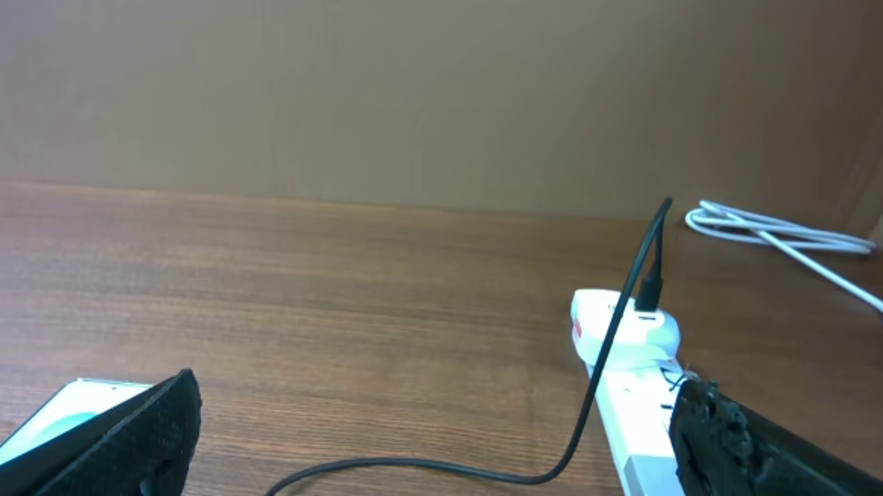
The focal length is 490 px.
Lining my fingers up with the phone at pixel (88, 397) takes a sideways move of 22.8 centimeters left.
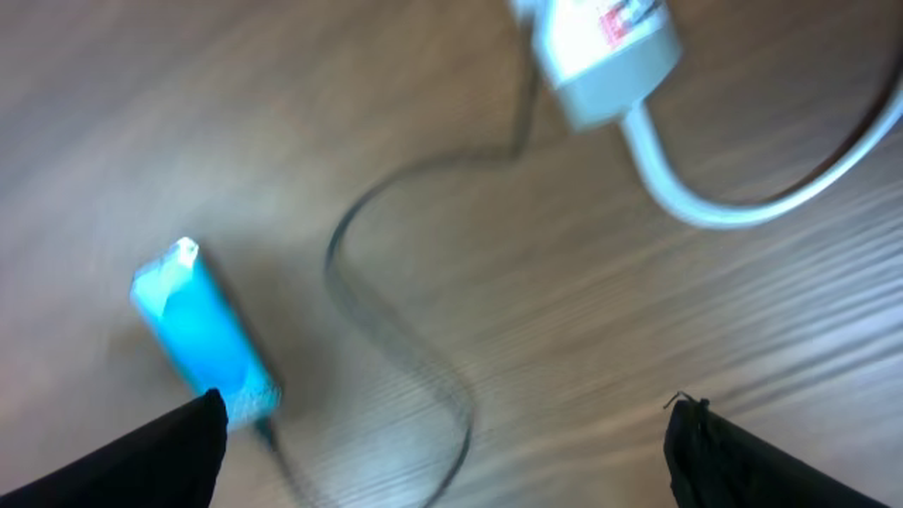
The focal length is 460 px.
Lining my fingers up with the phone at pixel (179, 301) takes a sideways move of 21.4 centimeters left.
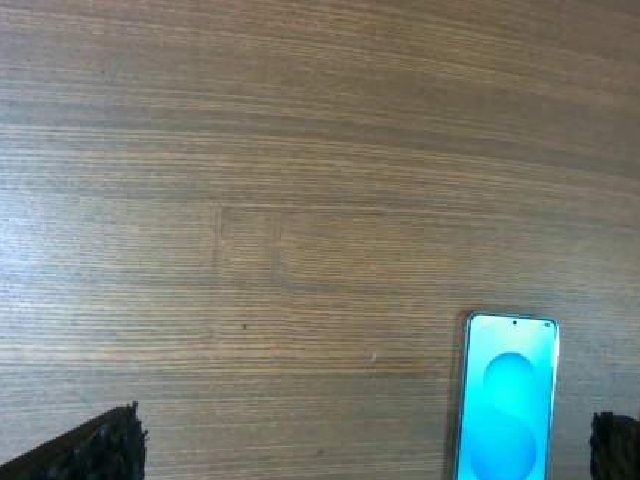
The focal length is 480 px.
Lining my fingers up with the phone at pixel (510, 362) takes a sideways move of 9.3 centimeters right.
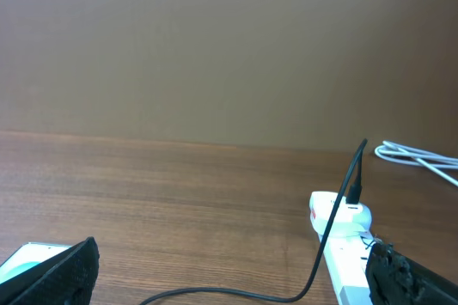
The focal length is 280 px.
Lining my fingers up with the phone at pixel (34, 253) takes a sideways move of 22.8 centimeters left.
